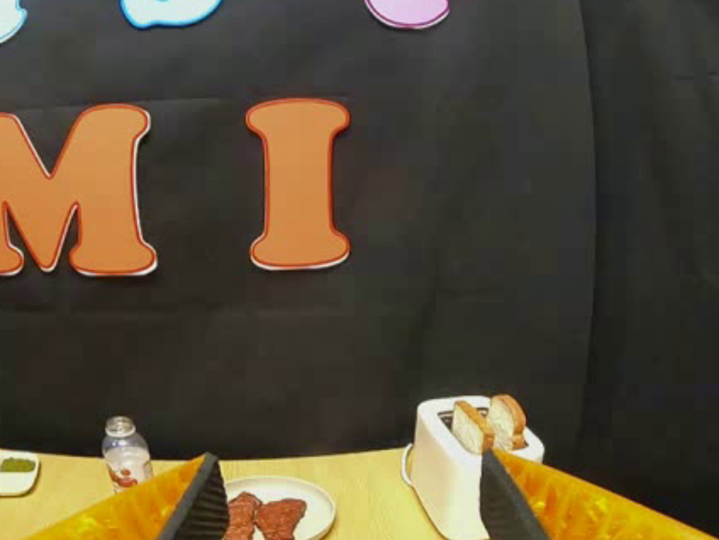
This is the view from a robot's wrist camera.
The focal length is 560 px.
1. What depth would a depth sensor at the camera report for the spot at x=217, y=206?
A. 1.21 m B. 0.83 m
B
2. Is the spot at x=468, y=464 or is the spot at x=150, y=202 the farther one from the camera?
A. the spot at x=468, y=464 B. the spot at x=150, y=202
B
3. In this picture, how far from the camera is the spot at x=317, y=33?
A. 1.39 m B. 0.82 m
B
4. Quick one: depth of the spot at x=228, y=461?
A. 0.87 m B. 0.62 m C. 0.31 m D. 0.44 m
A
